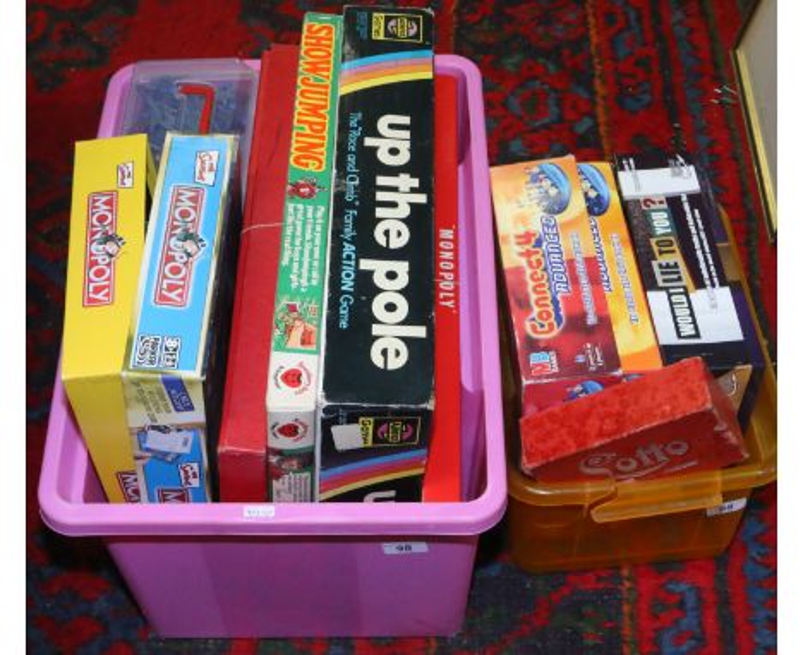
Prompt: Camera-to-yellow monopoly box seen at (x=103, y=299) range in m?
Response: 1.35

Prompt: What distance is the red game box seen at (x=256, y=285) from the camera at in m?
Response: 1.40

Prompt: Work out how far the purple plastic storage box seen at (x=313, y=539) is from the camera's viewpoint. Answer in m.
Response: 1.39

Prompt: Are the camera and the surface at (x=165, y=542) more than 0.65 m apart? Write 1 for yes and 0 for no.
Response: 1

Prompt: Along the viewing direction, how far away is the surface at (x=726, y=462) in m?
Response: 1.46

